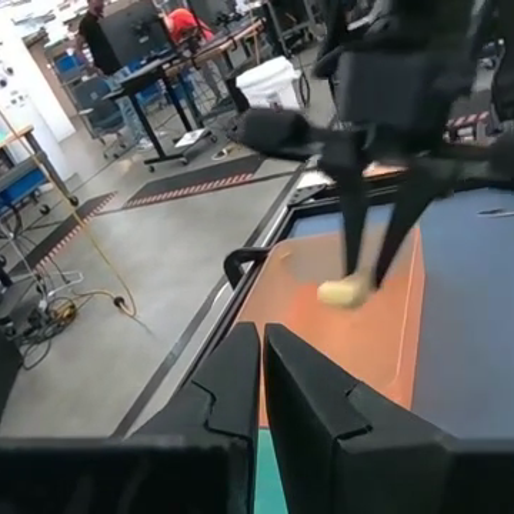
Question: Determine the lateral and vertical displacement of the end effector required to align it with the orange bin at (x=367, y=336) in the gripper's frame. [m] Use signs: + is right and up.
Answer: (0.150, -0.191)

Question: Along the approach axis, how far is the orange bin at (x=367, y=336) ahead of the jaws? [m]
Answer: 0.345

